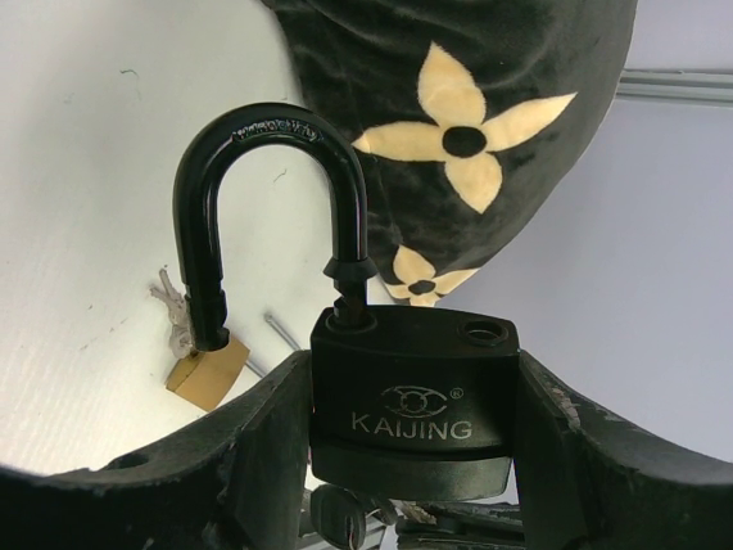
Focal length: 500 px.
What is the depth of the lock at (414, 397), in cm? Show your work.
Real span ≈ 5.2 cm
Edges: (414, 307), (414, 500)
Apparent span = 500 - 307 = 193 px
Depth = focal length · real span / apparent span = 500 · 5.2 / 193 = 13.5 cm
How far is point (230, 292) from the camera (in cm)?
38.5
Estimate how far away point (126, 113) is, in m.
0.285
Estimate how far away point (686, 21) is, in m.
0.626
